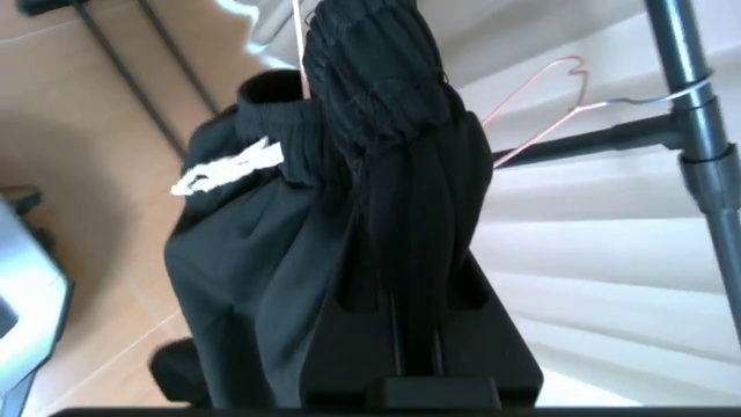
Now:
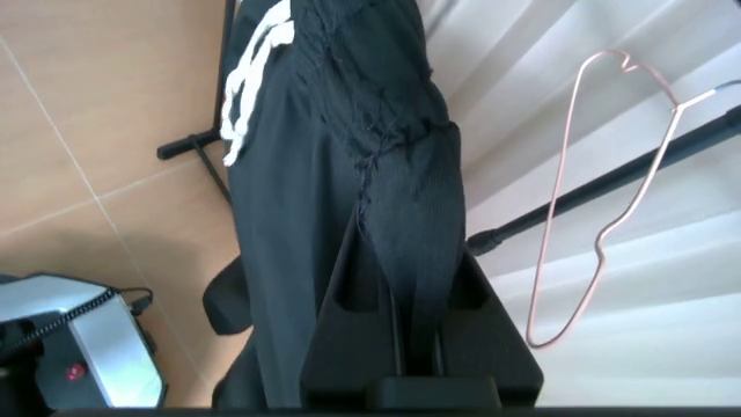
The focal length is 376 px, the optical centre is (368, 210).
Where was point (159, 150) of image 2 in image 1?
[22, 1]
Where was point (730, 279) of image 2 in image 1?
[594, 216]
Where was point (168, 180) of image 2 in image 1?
[43, 45]
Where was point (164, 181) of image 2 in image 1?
[38, 46]
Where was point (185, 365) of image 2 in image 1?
[93, 256]
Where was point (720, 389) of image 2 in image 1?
[564, 291]
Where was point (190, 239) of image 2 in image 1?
[82, 122]
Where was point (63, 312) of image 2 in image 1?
out of view
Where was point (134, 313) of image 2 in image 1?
[21, 212]
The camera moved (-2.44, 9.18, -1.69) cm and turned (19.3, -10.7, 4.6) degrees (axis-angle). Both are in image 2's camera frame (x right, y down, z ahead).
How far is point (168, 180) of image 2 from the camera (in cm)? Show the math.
Match in image 1: (43, 45)
Lens distortion: too large to triangulate
Estimated depth ~ 118.7 cm
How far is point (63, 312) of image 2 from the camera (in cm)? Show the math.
Match in image 1: out of view, so can't triangulate
Estimated depth ~ 77.2 cm
